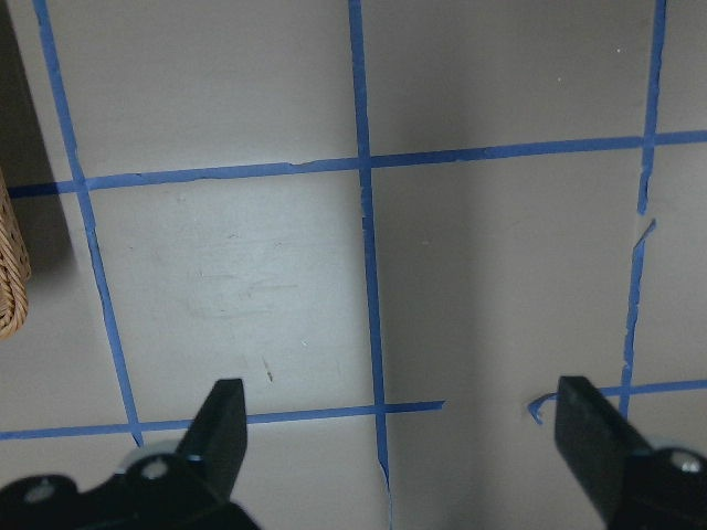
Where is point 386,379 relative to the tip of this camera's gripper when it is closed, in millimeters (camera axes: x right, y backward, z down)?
(11, -334, 72)

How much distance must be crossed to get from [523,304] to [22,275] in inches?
16.59

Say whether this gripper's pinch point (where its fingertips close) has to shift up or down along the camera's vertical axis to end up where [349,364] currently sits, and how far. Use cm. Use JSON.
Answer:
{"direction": "down", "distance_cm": 5.7}

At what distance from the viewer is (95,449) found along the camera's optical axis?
508mm

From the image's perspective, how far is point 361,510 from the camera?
0.537m

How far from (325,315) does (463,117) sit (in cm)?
21.0

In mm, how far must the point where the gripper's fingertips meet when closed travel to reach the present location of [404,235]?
301

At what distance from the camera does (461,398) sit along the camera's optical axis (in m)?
0.500

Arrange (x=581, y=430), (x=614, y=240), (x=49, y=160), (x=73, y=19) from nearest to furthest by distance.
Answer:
1. (x=581, y=430)
2. (x=73, y=19)
3. (x=49, y=160)
4. (x=614, y=240)

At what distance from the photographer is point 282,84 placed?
1.356 feet

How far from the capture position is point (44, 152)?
0.425 metres

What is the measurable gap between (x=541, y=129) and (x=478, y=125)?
5.3 cm

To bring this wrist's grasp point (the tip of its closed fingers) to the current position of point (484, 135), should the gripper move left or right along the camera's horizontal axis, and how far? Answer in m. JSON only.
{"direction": "right", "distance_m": 0.089}

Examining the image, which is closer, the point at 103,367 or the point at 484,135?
the point at 484,135

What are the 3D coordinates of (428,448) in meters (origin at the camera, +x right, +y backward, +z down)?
(0.065, -0.517, 0.186)

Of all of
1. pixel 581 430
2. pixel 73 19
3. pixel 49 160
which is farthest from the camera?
pixel 49 160

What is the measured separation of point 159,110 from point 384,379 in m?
0.308

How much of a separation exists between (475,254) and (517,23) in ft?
0.621

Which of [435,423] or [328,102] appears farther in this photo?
[435,423]

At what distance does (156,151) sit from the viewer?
427 mm

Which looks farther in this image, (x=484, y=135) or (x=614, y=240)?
(x=614, y=240)

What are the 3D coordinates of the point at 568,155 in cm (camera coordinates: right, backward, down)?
(17.3, -43.4, -9.1)

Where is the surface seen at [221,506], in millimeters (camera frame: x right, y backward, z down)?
(-22, -81, 38)

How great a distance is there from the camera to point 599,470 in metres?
0.118

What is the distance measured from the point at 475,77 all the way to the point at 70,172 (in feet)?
1.125

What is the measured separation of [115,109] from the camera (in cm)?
41.6

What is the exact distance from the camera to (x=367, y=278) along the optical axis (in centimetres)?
46.3
